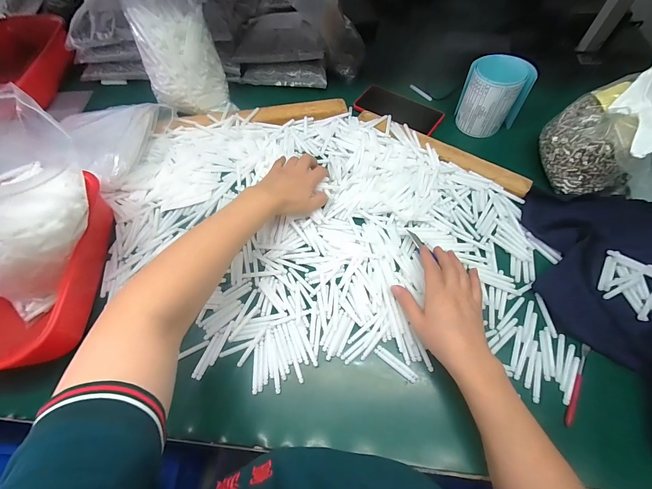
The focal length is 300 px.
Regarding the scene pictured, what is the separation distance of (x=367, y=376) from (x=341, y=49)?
2.016 ft

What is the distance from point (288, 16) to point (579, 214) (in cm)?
63.6

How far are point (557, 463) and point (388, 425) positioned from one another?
0.517ft

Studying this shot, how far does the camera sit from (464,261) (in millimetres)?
426

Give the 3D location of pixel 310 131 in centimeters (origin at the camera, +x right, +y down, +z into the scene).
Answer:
(-2.9, -21.3, 55.7)

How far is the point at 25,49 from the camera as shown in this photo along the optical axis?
745 millimetres

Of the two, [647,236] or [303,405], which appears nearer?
[303,405]

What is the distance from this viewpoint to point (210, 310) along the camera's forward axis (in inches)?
16.29

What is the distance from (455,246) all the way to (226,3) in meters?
0.63

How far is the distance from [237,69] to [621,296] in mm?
742

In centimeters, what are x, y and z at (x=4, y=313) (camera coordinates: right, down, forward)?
(-48.8, 10.5, 45.0)

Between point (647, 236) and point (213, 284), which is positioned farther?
point (647, 236)

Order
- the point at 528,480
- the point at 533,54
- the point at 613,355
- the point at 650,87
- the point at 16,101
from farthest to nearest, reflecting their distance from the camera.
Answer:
the point at 533,54, the point at 650,87, the point at 613,355, the point at 16,101, the point at 528,480

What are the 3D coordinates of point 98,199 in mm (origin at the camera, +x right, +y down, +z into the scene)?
(-342, -68, 447)

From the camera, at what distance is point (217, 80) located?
22.05 inches

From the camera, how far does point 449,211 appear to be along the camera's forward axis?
18.44 inches

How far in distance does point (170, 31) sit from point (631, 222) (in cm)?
74.0

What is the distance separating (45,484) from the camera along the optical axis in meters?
0.15

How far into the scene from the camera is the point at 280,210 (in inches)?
15.88

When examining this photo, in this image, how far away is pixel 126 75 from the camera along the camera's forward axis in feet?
2.18

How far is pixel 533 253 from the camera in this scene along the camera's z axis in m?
0.42

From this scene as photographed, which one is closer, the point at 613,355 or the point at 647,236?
the point at 613,355

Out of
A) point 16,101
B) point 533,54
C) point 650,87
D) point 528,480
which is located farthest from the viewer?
point 533,54
